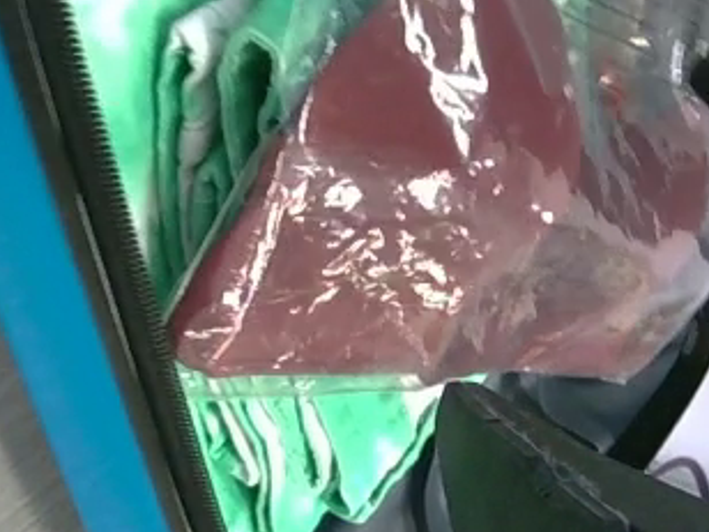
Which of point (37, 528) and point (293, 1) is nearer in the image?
point (293, 1)

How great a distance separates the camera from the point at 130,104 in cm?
20.0

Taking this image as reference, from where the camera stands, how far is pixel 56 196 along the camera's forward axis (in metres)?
0.20

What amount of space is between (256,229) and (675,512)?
0.14m

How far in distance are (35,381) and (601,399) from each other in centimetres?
34.8

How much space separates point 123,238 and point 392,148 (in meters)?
0.07

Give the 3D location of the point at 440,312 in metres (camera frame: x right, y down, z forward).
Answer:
(0.024, 0.013, 0.261)

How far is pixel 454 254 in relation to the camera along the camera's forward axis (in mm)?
256

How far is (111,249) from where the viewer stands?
195 mm

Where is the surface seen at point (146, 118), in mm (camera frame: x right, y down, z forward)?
(-48, -34, 206)

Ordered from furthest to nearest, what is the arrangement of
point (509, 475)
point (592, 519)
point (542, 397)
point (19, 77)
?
point (542, 397) > point (19, 77) > point (509, 475) > point (592, 519)

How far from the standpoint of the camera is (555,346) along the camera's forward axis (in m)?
0.31

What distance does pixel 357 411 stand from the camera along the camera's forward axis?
0.29 meters

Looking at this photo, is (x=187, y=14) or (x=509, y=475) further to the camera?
(x=187, y=14)

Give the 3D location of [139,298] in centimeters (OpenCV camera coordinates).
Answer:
(-4.9, 0.7, 20.1)

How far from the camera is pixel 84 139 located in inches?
7.21

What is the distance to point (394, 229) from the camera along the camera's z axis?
0.784 ft

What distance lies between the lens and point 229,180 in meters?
0.23

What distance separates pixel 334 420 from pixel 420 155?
3.68 inches

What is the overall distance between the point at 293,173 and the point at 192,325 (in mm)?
44

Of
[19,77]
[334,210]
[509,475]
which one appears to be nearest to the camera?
[509,475]

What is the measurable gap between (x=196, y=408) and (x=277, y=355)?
35 mm

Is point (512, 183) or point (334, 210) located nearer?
point (334, 210)
